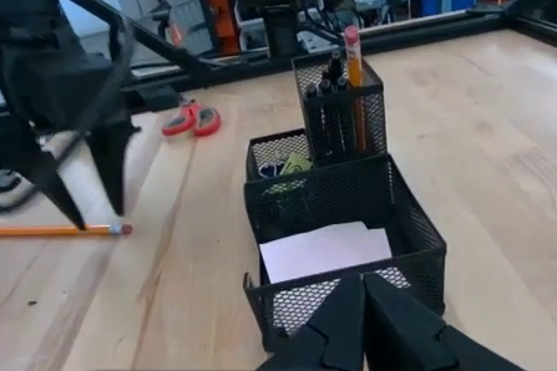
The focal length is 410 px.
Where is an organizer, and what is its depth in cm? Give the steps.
Location: (357, 105)
Opposite edges: (303, 113), (382, 97)
Size in the image = √((382 − 303)² + (113 − 97)²) = 81 px
Real size ≈ 5.1 cm
Distance from the camera = focal length × real size ÷ size in the image = 410 × 5.1 ÷ 81 = 25.8 cm
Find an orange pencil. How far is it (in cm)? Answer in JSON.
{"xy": [117, 229], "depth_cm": 34.1}
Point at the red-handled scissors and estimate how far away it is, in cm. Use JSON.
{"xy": [198, 117], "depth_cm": 51.3}
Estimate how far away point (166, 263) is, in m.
0.302
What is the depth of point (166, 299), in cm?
27.1
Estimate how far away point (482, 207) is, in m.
0.296
